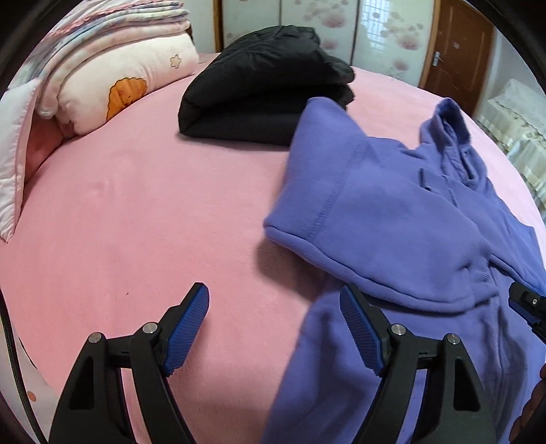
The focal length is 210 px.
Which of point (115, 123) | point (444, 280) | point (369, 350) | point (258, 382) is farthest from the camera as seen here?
point (115, 123)

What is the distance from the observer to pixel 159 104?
432 mm

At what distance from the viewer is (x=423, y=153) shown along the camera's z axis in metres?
0.264

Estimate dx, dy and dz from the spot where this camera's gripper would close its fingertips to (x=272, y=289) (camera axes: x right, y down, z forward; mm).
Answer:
(0, 10, 25)

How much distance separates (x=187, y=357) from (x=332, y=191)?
0.163m

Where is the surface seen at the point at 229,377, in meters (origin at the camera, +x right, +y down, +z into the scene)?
(-0.030, 0.101, 0.117)

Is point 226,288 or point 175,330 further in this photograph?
point 226,288

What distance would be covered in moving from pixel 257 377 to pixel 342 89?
38.7 cm

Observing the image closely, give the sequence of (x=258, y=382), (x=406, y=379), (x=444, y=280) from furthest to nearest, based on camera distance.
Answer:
(x=444, y=280) > (x=258, y=382) > (x=406, y=379)

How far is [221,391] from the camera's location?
0.362ft

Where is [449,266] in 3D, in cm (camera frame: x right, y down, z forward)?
(16.5, 3.3, 14.2)

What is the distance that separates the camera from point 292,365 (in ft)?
0.387

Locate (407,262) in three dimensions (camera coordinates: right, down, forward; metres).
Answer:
(0.111, 0.026, 0.146)

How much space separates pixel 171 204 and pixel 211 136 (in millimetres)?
139

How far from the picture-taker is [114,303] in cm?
13.9

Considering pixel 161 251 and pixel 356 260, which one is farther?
pixel 161 251

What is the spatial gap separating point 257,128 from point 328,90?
0.403 ft

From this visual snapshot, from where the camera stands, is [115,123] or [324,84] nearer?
[324,84]

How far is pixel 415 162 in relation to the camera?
247 mm

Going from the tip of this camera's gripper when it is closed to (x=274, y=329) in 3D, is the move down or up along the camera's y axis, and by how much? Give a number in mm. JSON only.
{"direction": "down", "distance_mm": 35}

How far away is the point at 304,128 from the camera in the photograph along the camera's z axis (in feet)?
0.582

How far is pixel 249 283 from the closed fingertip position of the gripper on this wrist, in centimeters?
3.3

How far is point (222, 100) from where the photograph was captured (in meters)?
0.248

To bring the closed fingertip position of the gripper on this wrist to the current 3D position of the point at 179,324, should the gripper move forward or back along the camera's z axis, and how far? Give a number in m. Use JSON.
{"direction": "back", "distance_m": 0.055}

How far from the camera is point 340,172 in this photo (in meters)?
0.161

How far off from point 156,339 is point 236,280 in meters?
0.096

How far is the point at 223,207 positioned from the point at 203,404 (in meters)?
0.179
